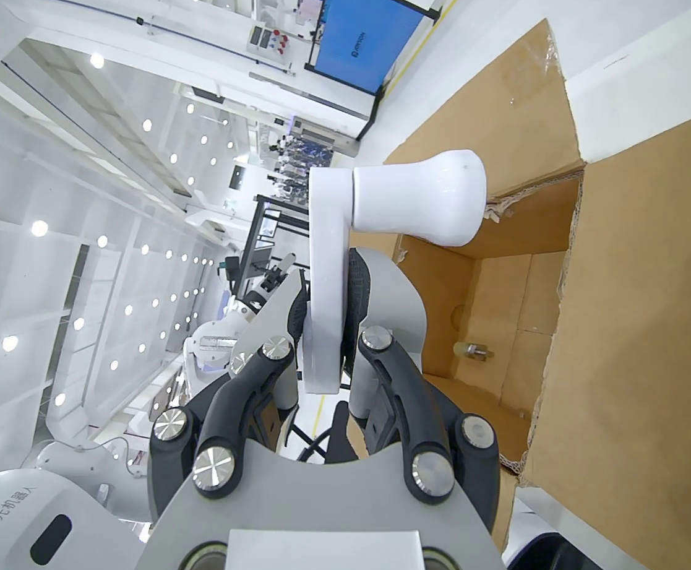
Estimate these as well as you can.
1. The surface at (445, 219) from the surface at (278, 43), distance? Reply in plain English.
The distance of the surface at (445, 219) from the surface at (278, 43) is about 4503 millimetres.
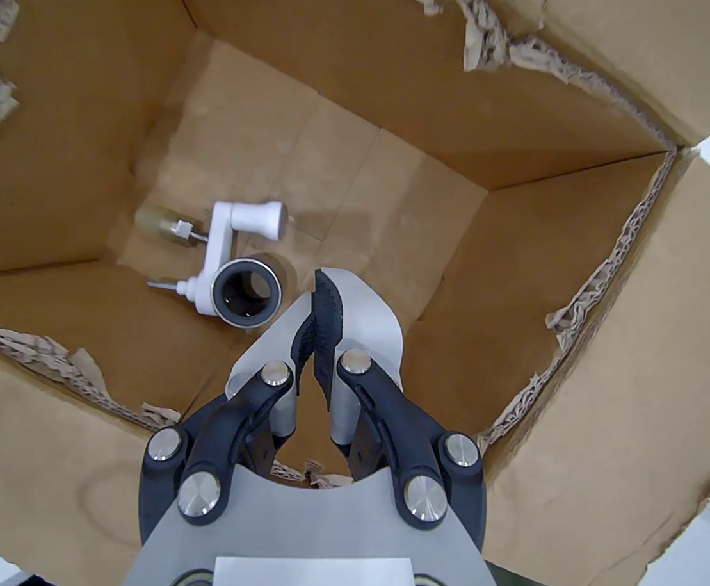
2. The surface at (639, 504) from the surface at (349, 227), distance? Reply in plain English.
The distance of the surface at (639, 504) from the surface at (349, 227) is about 267 millimetres.
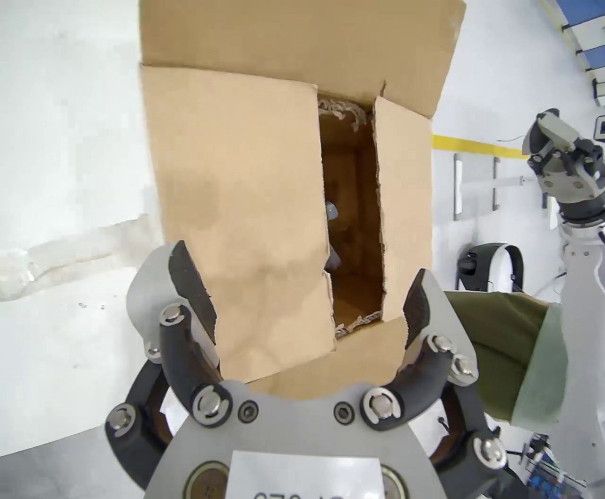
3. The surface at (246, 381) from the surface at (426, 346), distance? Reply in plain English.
The distance of the surface at (246, 381) from the surface at (426, 346) is about 152 millimetres.
